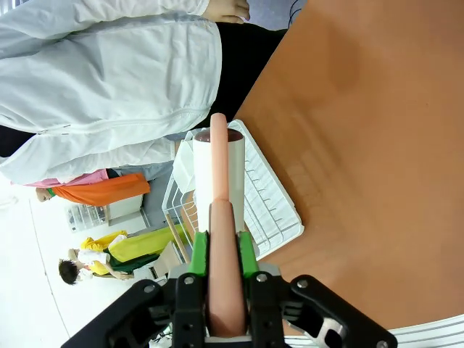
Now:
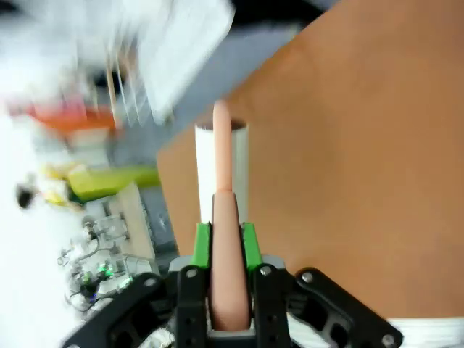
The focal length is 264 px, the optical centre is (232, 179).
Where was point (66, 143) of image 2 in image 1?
[103, 217]
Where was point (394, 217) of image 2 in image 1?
[403, 216]
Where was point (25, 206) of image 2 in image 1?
[73, 282]
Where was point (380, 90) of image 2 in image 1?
[353, 94]
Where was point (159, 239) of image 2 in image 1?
hidden
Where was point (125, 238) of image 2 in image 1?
hidden
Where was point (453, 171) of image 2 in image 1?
[447, 149]
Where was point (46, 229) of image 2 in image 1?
[98, 301]
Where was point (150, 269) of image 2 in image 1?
hidden
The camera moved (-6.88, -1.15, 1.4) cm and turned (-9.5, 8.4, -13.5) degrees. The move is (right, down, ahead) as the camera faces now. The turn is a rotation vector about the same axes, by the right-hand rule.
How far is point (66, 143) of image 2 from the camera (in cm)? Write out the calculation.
Same point in image 1: (103, 217)
Lens distortion: too large to triangulate
Estimated depth ≈ 465.9 cm
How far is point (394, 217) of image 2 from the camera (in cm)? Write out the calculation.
Same point in image 1: (403, 216)
Lens distortion: too large to triangulate
Estimated depth ≈ 37.6 cm
